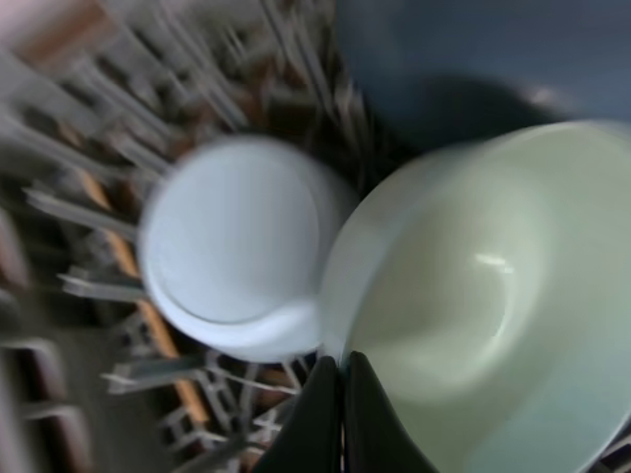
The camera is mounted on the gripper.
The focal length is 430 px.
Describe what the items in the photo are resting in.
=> They are resting in a rack made of metal wires or bars.
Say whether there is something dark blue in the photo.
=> Yes, there is something dark blue at the top right.
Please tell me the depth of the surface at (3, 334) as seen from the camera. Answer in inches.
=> 8.8
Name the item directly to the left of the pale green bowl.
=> A round white item, like an upside-down cup or small bowl, is to the left of the pale green bowl.
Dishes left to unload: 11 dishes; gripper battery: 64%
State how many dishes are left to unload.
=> There are 11 dishes left to unload.
